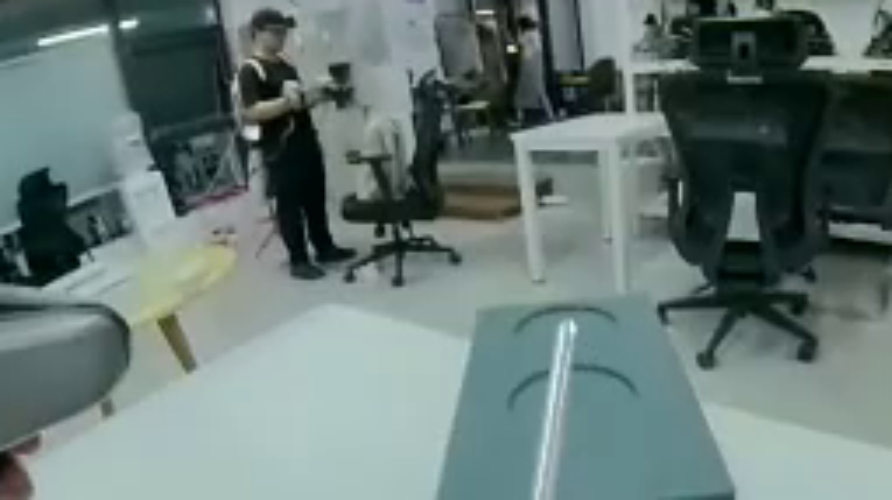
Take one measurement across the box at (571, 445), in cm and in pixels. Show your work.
Real size ≈ 15.1 cm
Edges: (446, 445), (718, 445)
Size in the image = 718 - 446 = 272 px
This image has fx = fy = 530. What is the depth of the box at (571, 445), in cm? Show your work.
Depth = focal length × real size / size in the image = 530 × 15.1 / 272 = 29.4 cm
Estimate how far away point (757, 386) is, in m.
1.718
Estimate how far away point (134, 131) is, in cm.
326.5
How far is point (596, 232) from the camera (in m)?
3.286
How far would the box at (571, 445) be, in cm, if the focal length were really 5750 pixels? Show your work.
Depth = focal length × real size / size in the image = 5750 × 15.1 / 272 = 319.2 cm
